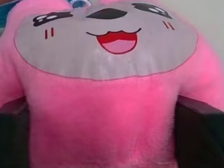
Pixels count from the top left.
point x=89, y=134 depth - 82 millimeters
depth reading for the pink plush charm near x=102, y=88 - 78 millimeters
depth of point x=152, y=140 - 88 millimeters
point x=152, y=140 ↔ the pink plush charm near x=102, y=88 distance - 24 millimeters
